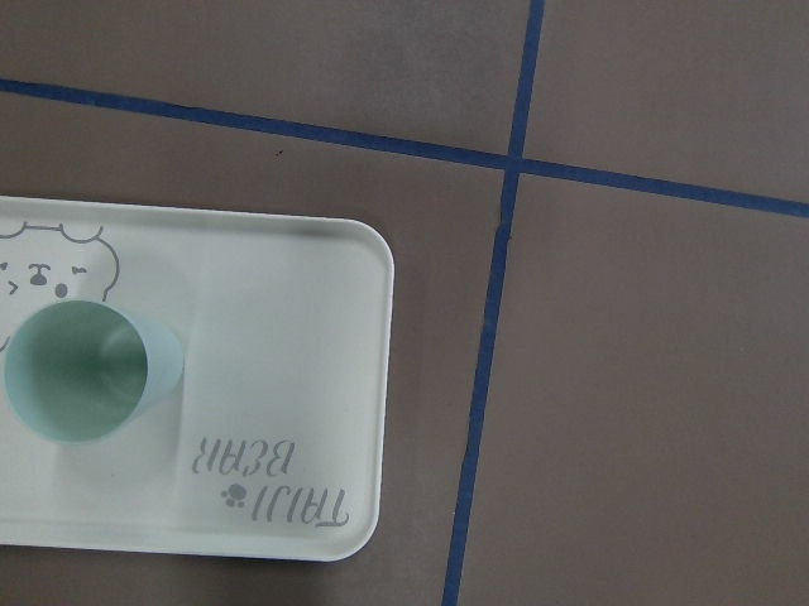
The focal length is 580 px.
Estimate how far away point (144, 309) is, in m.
0.387
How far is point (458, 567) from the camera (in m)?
0.388
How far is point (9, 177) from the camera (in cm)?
38.8
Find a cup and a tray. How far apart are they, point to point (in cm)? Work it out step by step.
Cup: pixel (89, 362), depth ≈ 37.2 cm
Tray: pixel (257, 463), depth ≈ 38.5 cm
Difference in the image plane ≈ 12.4 cm
Depth difference = 38.5 − 37.2 = 1.3 cm
Distance = √(difference in the image plane² + depth difference²) = √(12.4² + 1.3²) = 12.5 cm
